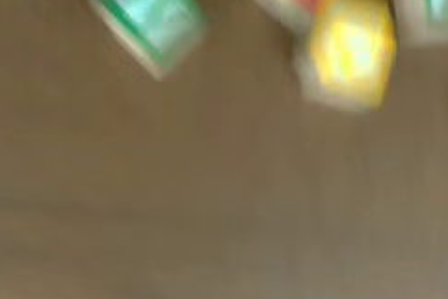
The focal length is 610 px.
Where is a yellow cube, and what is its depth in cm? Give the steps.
Position in the image: (346, 58)
Edges: (309, 38), (392, 59)
Span in the image = sqrt((392 - 309)^2 + (59 - 38)^2) = 86 px
Actual span: about 3.9 cm
Depth = focal length * actual span / span in the image = 610 * 3.9 / 86 = 27.7 cm
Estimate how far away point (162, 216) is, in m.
0.275
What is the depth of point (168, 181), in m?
0.274
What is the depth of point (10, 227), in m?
0.269
